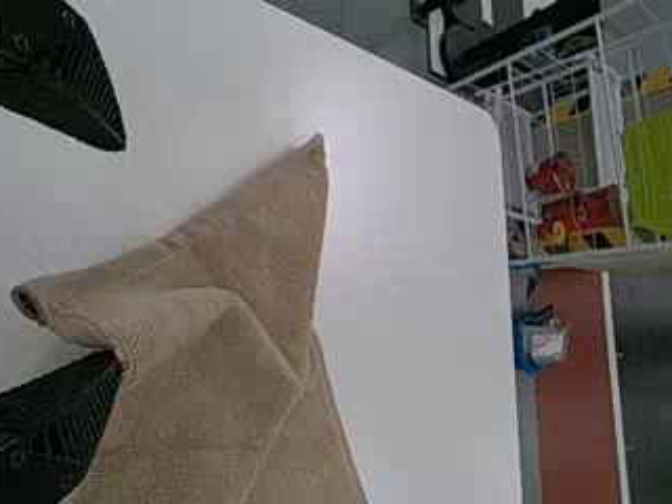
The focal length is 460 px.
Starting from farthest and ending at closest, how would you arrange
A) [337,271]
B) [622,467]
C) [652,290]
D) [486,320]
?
1. [652,290]
2. [622,467]
3. [486,320]
4. [337,271]

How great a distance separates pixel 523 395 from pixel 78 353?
214.9 cm

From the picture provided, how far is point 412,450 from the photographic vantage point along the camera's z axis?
1.433 ft

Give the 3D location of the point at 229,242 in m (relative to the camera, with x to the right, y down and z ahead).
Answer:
(-0.078, -0.007, 0.327)

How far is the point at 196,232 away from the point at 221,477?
16.8 cm

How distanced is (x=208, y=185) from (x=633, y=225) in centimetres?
137.5

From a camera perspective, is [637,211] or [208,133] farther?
[637,211]

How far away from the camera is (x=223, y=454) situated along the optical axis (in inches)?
11.89

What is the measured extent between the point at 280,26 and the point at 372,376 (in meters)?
0.324

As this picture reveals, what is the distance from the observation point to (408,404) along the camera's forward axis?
44.1cm

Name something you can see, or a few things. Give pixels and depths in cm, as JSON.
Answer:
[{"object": "towel", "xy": [211, 368], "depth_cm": 29.3}]

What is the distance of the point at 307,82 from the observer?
1.341 ft

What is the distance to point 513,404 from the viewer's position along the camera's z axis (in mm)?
556

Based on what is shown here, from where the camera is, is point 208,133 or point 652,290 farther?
point 652,290

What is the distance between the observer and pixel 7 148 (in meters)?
0.250

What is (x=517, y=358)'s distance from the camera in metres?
2.040

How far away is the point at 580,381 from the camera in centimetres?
249.2

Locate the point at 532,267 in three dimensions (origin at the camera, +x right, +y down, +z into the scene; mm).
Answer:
(652, 52, 1572)
